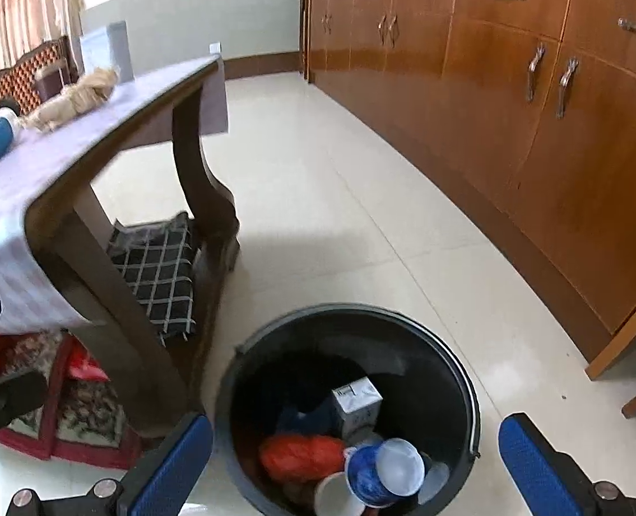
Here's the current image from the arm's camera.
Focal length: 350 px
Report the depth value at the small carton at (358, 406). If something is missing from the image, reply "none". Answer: 15.2 in
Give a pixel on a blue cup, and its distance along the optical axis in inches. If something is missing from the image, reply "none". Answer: (379, 470), 12.0 in
